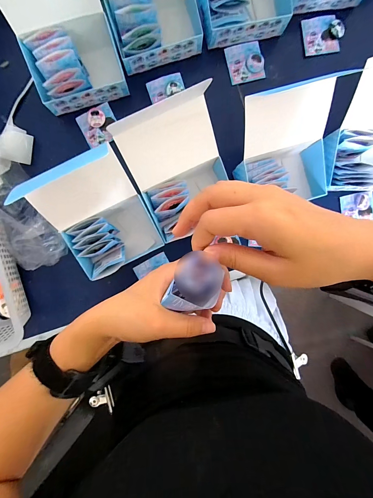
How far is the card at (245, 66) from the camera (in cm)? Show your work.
Endpoints: (241, 44), (250, 82)
Real size ≈ 7.6 cm
Size in the image = sqrt((250 - 241)^2 + (82 - 44)^2) = 39 px
Focal length ≈ 250 px
Depth = focal length * real size / size in the image = 250 * 7.6 / 39 = 48.7 cm
